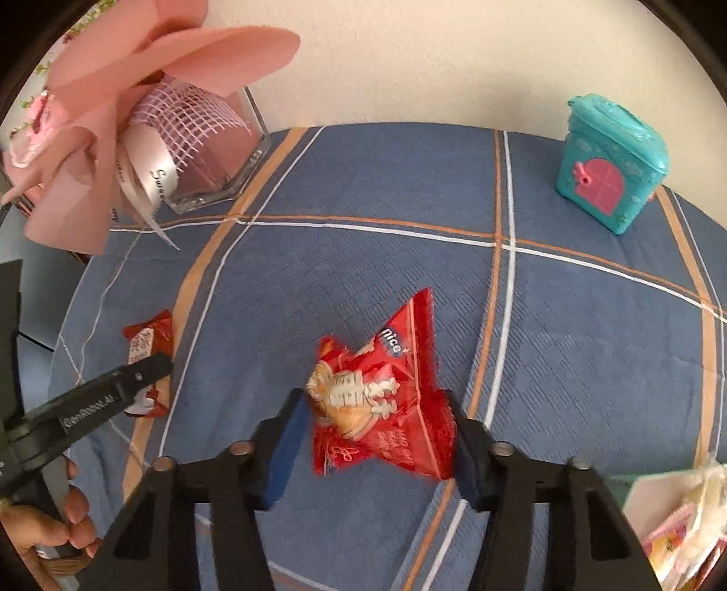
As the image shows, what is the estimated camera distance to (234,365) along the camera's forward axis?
0.164m

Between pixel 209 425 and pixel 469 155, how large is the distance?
0.949ft

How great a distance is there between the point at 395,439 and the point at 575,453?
10.4cm

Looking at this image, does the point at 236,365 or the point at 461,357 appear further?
the point at 236,365

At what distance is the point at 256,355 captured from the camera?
164 millimetres

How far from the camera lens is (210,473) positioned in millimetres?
63

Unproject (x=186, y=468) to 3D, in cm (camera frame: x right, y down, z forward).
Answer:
(-5.6, 4.6, 6.4)

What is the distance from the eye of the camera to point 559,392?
0.119 meters

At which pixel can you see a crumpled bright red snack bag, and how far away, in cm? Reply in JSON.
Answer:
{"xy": [386, 400], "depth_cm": 9.8}

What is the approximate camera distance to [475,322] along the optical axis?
14.3cm

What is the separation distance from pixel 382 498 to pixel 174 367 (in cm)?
17.4

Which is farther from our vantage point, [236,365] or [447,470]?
[236,365]

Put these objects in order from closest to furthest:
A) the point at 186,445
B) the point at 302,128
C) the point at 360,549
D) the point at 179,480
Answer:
the point at 179,480
the point at 360,549
the point at 186,445
the point at 302,128

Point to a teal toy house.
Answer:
(611, 164)

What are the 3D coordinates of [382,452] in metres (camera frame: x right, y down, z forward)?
(0.005, 0.048, 0.095)

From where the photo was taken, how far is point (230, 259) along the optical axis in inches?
7.91

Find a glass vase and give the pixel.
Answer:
(218,150)

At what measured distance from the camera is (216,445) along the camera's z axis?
0.146 meters

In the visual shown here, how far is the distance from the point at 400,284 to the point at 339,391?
0.261 ft

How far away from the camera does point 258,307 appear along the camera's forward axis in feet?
0.579
